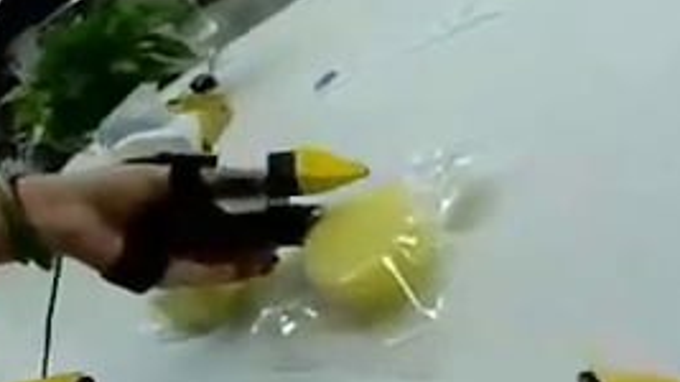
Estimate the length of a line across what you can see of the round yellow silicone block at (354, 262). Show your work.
Physical span ≈ 8.4 cm
Endpoints: (311, 284), (431, 224)
Apparent span = √((431 − 311)² + (284 − 224)²) = 134 px
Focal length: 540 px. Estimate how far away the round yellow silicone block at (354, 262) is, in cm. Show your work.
Distance from the camera = focal length × physical span / apparent span = 540 × 8.4 / 134 = 33.9 cm
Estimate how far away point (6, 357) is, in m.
0.736
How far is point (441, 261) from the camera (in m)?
0.321
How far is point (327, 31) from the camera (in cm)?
91.6
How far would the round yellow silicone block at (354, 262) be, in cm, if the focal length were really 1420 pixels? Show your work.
Distance from the camera = focal length × physical span / apparent span = 1420 × 8.4 / 134 = 89.0 cm
